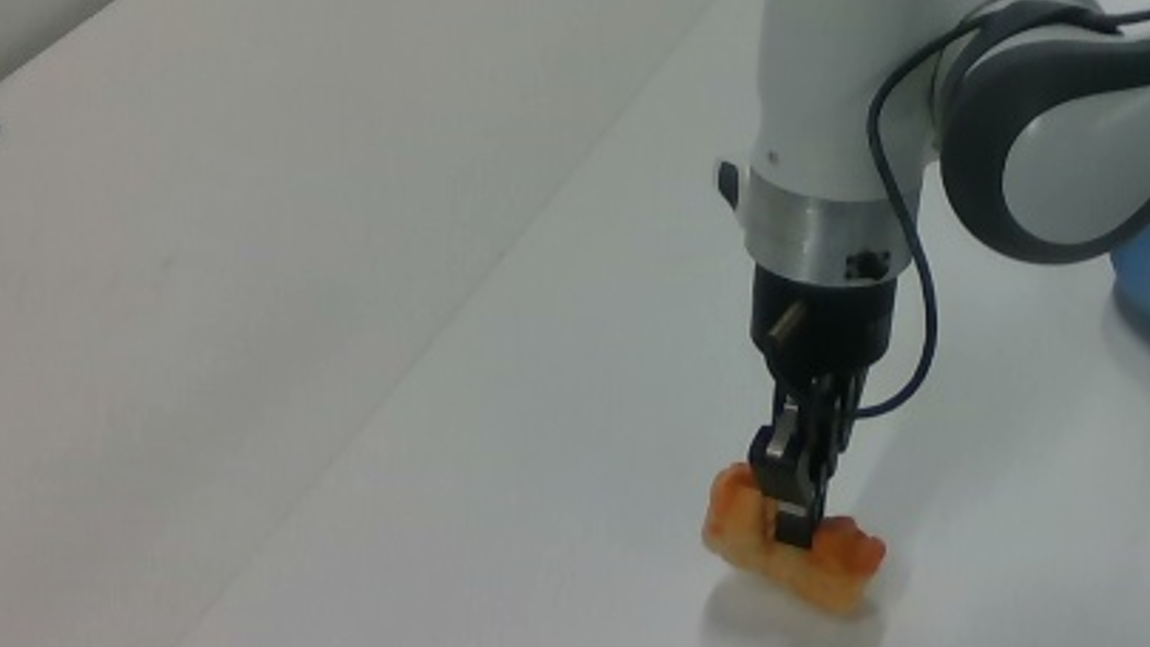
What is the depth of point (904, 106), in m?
0.812
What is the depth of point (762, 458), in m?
0.885
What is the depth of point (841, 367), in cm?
88.2
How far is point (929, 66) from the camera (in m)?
0.815
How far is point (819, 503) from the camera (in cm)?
96.8
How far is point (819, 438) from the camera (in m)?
0.923
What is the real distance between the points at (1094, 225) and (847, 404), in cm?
23.0
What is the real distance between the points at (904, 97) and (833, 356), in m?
0.143
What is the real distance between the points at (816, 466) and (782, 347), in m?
0.082
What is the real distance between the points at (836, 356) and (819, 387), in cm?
2.6
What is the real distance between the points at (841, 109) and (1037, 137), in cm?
11.3
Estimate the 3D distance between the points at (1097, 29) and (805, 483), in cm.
28.6
